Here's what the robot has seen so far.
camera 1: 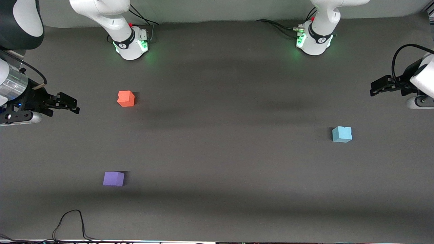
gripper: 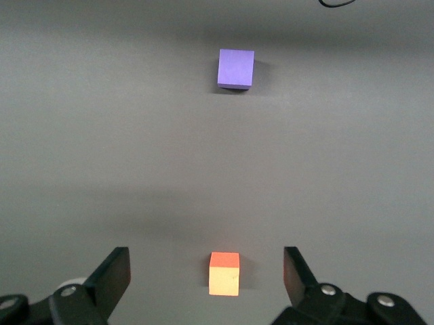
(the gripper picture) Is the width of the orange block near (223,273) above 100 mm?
no
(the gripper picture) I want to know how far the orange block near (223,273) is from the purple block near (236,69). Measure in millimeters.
393
